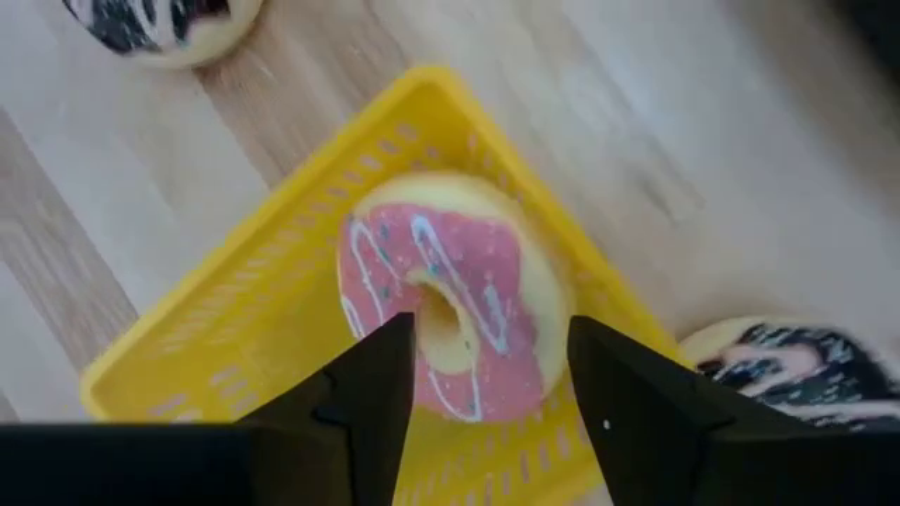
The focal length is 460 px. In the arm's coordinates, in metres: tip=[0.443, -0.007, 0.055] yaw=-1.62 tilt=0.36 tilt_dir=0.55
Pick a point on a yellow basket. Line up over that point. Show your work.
Yellow basket: at (245, 329)
Where the gripper would land: (498, 326)
Offset right in the picture ≈ -0.106 m
Offset up in the picture ≈ -0.016 m
Picture right, in the arm's axes = (cos(yaw), sin(yaw)) = (cos(-1.62), sin(-1.62)) = (-0.049, -0.999)
Picture up, in the arm's axes = (-sin(yaw), cos(yaw)) = (0.999, -0.049)
Move = offset right × picture right + offset up × picture up = -0.106 × (-0.049, -0.999) + (-0.016) × (0.999, -0.049) = (-0.011, 0.107) m
Goal = tip + move = (0.443, -0.007) + (-0.011, 0.107) = (0.432, 0.100) m
Distance to move = √((-0.011)² + 0.107²) = 0.108 m
Lined up to begin with (within 0.02 m)? 0.108 ≥ 0.02, so no
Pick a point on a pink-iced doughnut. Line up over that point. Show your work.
Pink-iced doughnut: at (442, 255)
Where the gripper would land: (498, 326)
Offset right in the picture ≈ -0.014 m
Offset up in the picture ≈ 0.018 m
Picture right, in the arm's axes = (cos(yaw), sin(yaw)) = (cos(-1.62), sin(-1.62)) = (-0.049, -0.999)
Picture up, in the arm's axes = (-sin(yaw), cos(yaw)) = (0.999, -0.049)
Move = offset right × picture right + offset up × picture up = -0.014 × (-0.049, -0.999) + 0.018 × (0.999, -0.049) = (0.019, 0.013) m
Goal = tip + move = (0.443, -0.007) + (0.019, 0.013) = (0.462, 0.006) m
Distance to move = √(0.019² + 0.013²) = 0.023 m
Lined up to begin with (within 0.02 m)? 0.023 ≥ 0.02, so no
